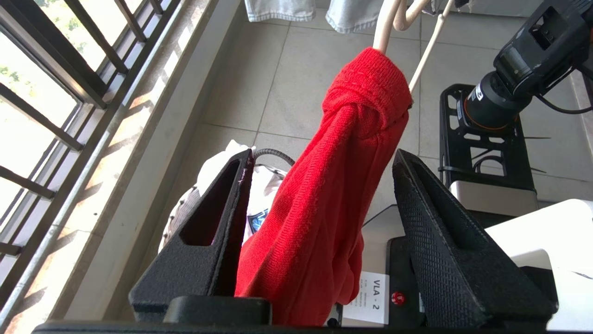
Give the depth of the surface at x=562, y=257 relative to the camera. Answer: About 284 millimetres
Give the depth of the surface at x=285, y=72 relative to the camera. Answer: About 1287 millimetres
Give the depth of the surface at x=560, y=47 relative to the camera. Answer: About 395 millimetres
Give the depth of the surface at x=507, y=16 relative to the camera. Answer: About 1358 millimetres
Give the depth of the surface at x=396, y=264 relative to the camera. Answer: About 691 millimetres
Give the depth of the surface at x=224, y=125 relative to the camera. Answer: About 1175 millimetres
